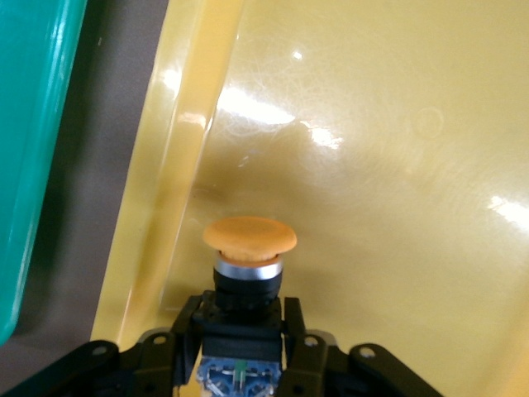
How long is the yellow-capped button seen at (245, 239), measured along its longest visible side? Tell me briefly.
=> Approximately 4.0 centimetres.
what is distance of the green tray seen at (39, 31) to the camera
Tell me briefly.
=> I'd say 15.4 centimetres.
